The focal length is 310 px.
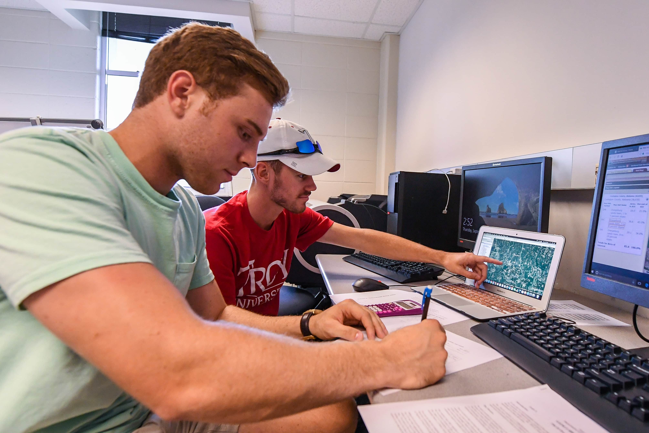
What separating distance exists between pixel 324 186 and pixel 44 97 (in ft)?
9.16

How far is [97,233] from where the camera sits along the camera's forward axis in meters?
0.40

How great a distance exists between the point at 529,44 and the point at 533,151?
449mm

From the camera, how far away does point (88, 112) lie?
3021 mm

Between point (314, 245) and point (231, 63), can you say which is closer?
point (231, 63)

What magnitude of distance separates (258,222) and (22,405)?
2.70 ft

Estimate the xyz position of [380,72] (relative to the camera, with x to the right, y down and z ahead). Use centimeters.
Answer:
(57, -148, 320)

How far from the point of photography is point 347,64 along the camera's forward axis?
317 centimetres

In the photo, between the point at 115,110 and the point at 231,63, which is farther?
the point at 115,110

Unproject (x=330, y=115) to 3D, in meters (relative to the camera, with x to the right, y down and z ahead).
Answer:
(0.06, -1.03, 3.19)

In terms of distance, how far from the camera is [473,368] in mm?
547

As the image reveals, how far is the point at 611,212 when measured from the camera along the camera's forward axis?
0.73 meters

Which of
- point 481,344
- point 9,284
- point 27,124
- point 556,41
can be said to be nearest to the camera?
point 9,284

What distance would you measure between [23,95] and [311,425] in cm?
393

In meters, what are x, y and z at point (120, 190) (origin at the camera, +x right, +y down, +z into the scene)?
(-0.36, -0.05, 0.55)

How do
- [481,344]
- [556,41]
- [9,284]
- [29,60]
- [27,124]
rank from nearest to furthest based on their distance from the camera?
[9,284]
[481,344]
[556,41]
[27,124]
[29,60]

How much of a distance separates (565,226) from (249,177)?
258 centimetres

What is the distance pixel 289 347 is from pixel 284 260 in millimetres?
876

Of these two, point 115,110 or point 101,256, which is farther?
point 115,110

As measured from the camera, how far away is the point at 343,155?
127 inches

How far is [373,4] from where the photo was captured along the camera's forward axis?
2.52 m

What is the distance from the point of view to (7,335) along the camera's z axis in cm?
44

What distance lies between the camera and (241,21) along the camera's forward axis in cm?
270
